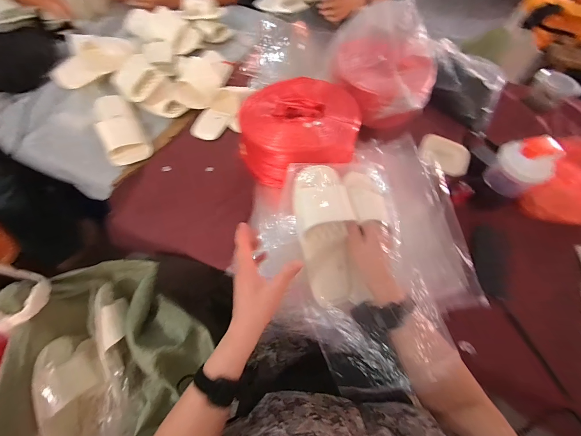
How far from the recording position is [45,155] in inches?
28.14

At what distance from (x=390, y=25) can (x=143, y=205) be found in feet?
2.786

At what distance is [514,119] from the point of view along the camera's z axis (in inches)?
42.65

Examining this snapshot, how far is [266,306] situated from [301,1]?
1150 millimetres

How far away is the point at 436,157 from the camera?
68.0 cm

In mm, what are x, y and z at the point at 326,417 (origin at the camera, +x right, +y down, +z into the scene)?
(48, 264, 364)

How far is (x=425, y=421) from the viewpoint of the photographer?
32.9 centimetres

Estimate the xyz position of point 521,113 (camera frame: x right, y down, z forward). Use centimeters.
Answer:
(87.8, -39.7, 104.0)

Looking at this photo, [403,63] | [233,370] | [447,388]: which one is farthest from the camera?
[403,63]

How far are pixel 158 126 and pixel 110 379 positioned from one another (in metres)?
0.634

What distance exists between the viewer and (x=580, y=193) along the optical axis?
0.684 metres

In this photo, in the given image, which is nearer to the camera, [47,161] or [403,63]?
[47,161]

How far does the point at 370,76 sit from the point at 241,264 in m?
0.649

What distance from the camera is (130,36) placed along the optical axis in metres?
0.965

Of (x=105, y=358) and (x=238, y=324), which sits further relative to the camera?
(x=105, y=358)

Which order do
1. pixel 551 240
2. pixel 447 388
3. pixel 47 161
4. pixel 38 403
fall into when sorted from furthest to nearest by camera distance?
pixel 47 161 → pixel 551 240 → pixel 38 403 → pixel 447 388

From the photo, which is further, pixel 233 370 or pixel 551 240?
pixel 551 240

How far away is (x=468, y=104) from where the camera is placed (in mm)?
883

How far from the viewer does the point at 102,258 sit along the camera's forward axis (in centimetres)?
130.6

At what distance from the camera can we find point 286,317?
512mm

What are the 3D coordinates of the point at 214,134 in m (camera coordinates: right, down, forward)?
(-0.211, -0.232, 0.763)

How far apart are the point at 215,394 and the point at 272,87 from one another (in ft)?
2.166

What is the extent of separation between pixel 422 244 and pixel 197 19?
1.071 metres
